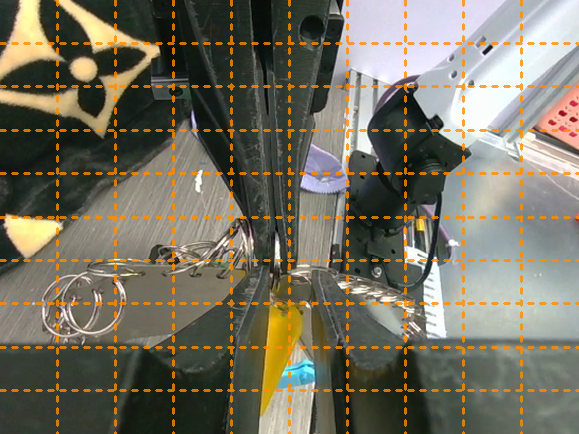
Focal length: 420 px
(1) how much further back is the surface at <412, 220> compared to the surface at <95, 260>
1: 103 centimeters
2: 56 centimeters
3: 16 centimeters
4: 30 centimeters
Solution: 3: 16 centimeters
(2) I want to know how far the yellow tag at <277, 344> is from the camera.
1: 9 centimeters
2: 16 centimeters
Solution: 2: 16 centimeters
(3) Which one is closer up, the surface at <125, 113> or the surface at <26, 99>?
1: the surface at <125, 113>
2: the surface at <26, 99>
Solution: 2: the surface at <26, 99>
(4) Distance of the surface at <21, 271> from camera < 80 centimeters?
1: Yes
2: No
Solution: 1: Yes
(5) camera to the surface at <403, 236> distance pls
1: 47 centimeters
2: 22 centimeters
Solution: 1: 47 centimeters
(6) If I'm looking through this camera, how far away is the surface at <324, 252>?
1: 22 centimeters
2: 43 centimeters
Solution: 2: 43 centimeters
